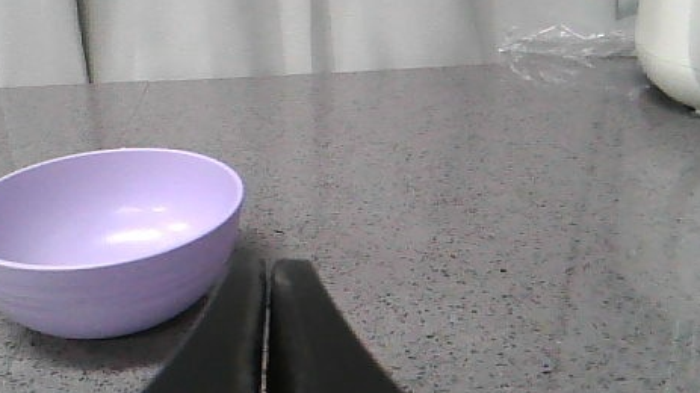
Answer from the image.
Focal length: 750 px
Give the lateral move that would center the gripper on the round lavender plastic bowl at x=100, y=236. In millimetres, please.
Should be 89mm to the left.
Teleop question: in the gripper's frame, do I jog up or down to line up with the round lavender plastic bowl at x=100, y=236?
It's down.
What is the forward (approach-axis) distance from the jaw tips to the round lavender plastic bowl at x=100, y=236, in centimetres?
That'd be 25.6cm.
